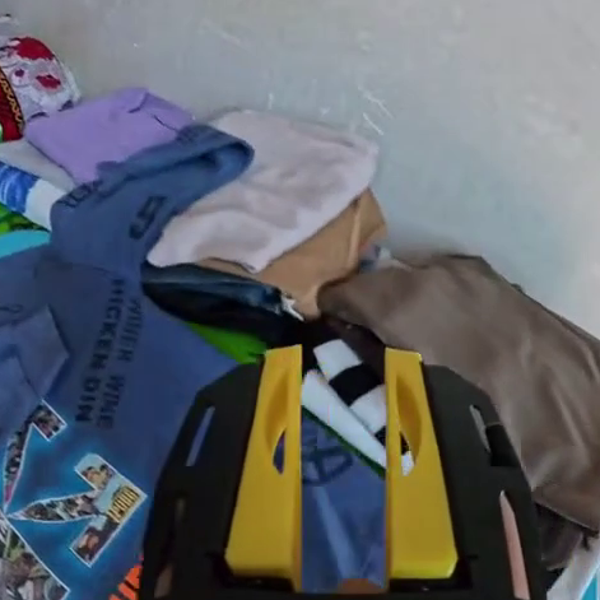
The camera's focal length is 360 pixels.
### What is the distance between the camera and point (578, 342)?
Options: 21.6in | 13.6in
13.6in

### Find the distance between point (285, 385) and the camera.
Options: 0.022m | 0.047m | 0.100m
0.100m

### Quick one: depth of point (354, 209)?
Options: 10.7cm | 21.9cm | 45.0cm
45.0cm

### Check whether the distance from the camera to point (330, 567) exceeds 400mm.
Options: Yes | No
No

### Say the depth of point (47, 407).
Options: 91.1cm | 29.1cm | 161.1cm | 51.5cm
29.1cm

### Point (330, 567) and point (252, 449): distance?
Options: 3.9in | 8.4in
8.4in

